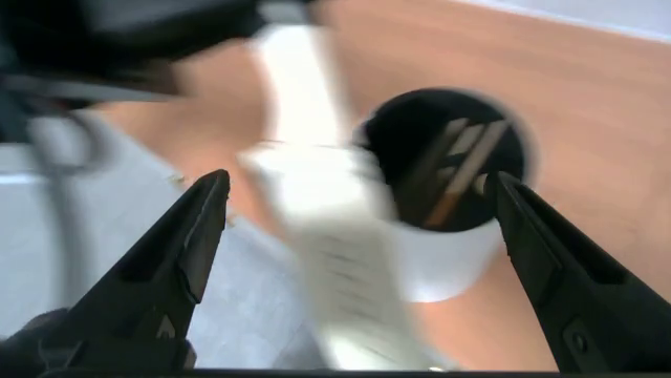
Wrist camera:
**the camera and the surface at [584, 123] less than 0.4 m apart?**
nope

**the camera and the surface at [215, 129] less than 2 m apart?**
yep

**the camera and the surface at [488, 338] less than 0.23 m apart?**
nope

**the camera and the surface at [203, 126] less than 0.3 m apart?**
nope

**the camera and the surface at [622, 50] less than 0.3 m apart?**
nope

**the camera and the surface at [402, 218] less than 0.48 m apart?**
yep

